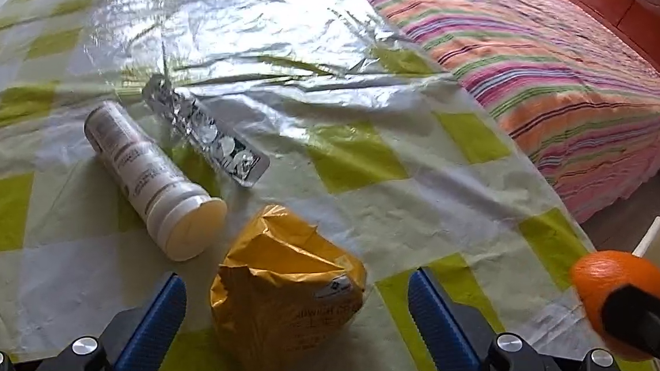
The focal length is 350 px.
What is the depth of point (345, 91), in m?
0.267
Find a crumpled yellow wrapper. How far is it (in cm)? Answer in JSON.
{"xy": [285, 295], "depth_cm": 9.8}
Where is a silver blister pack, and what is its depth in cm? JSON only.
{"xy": [205, 134], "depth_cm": 19.9}
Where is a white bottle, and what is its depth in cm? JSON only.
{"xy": [154, 181], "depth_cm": 14.5}
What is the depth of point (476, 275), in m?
0.167
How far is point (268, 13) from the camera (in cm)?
35.9
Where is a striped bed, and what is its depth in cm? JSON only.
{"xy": [528, 48], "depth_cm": 43.4}
